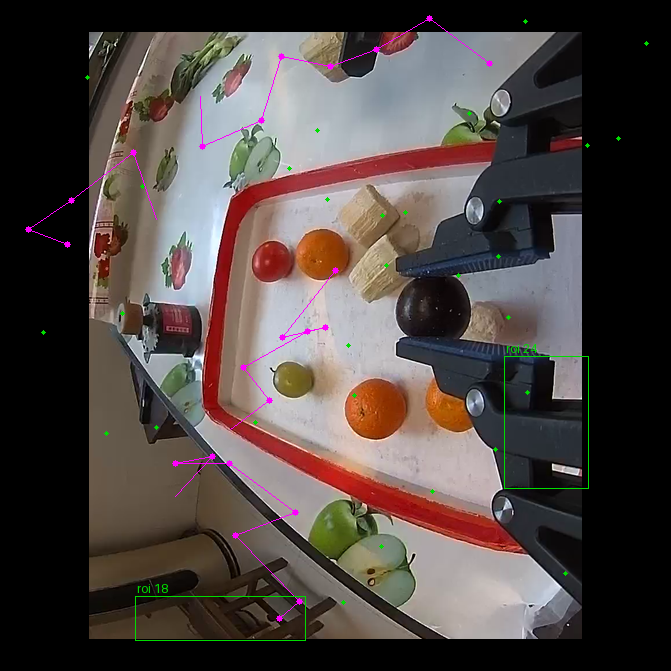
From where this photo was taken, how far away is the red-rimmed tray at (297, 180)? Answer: 0.254 m
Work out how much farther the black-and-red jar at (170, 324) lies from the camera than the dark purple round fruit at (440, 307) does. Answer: 0.242 m
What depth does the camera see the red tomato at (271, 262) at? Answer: 0.265 m
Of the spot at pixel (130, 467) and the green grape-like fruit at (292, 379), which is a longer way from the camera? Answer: the spot at pixel (130, 467)
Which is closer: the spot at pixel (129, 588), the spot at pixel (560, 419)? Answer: the spot at pixel (560, 419)
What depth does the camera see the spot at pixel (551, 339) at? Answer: 0.162 m
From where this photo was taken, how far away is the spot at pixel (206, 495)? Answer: 1.773 m
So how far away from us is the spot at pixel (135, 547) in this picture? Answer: 1.524 m
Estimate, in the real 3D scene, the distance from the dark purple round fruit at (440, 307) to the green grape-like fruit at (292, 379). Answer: 0.161 m
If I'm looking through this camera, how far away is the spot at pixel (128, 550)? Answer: 1.492 m
